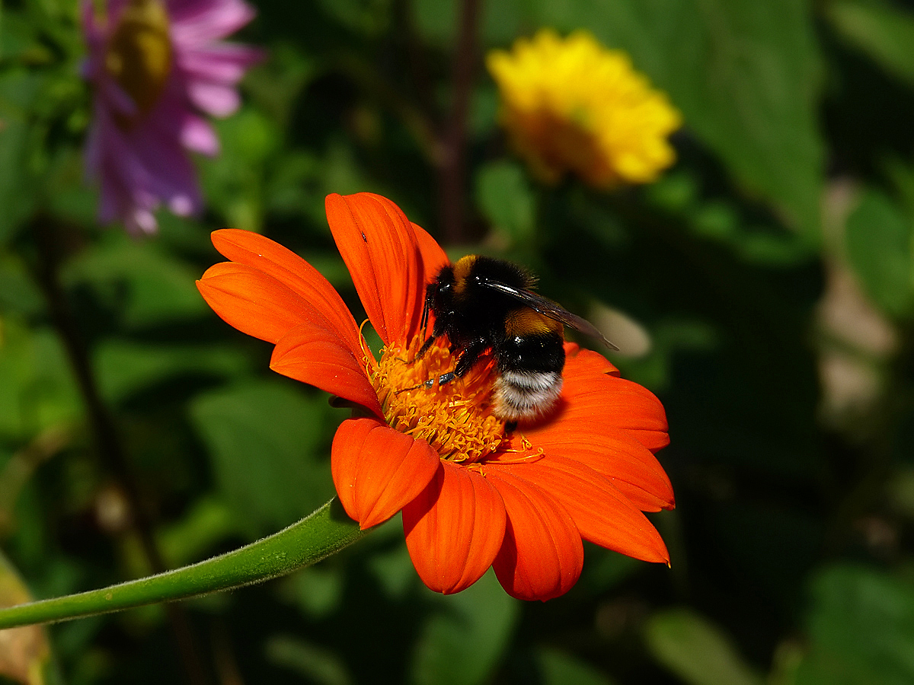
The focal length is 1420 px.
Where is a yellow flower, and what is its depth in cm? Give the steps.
Position in the image: (583, 109)
Edge pixels: (488, 55), (671, 163)
Size in the image = √((671 − 488)² + (163 − 55)²) = 212 px
True size ≈ 4.3 cm
Distance = focal length × true size / size in the image = 1420 × 4.3 / 212 = 28.8 cm
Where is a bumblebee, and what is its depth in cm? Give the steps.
Position in the image: (503, 332)
Edge pixels: (445, 268), (558, 396)
Size in the image = √((558 − 445)² + (396 − 268)²) = 171 px
True size ≈ 2.2 cm
Distance = focal length × true size / size in the image = 1420 × 2.2 / 171 = 18.3 cm
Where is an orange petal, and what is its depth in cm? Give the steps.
Position in the image: (595, 506)
Edge pixels: (506, 464), (668, 559)
Size in the image = √((668 − 506)² + (559 − 464)²) = 188 px
True size ≈ 2.1 cm
Distance = focal length × true size / size in the image = 1420 × 2.1 / 188 = 15.9 cm
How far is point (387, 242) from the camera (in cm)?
17.4
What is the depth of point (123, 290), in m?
0.285
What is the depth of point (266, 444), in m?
0.255
